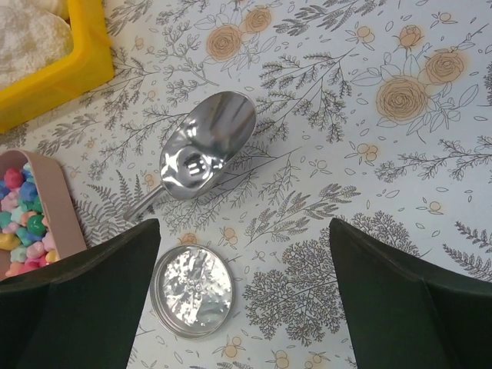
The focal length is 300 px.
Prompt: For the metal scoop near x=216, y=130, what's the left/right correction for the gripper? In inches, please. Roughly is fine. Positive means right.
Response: -1

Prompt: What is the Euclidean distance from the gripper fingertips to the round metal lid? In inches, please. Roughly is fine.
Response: 7

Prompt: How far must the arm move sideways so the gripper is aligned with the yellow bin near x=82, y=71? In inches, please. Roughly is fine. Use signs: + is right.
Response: -7

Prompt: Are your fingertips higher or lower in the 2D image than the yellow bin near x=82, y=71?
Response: lower

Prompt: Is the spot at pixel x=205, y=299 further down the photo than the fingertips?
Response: yes

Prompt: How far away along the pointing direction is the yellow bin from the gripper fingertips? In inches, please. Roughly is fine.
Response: 9

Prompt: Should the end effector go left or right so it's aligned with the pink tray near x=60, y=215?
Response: left

